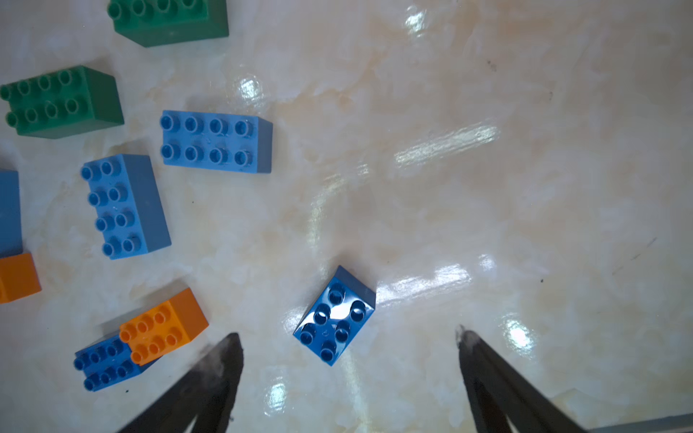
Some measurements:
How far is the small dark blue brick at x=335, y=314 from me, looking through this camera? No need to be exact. 15 centimeters
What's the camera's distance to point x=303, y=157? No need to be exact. 16 centimeters
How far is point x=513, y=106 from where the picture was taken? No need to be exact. 14 centimeters
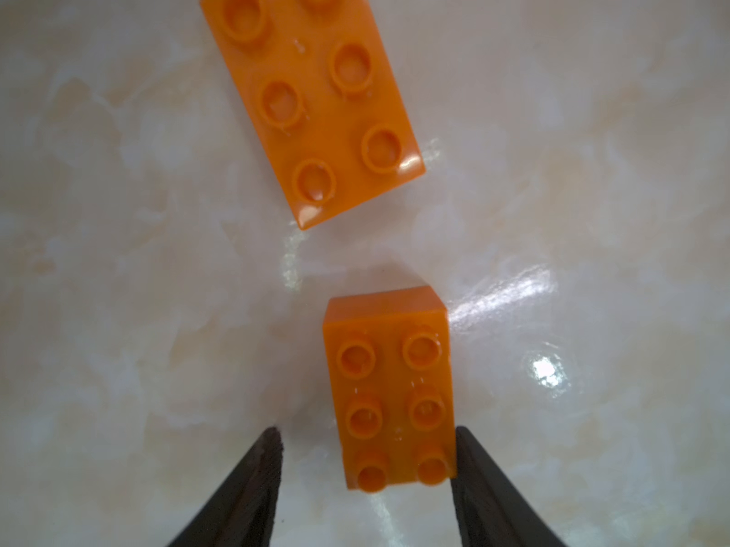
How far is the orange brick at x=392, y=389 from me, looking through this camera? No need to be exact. 8 centimeters
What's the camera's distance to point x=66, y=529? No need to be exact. 11 centimeters
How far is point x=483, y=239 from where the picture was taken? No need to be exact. 9 centimeters
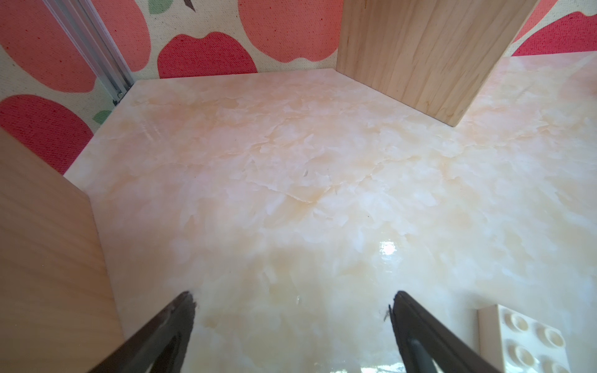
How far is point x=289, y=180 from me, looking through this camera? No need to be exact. 22 centimeters
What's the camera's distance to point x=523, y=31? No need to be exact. 38 centimeters
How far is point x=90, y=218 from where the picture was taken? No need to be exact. 19 centimeters
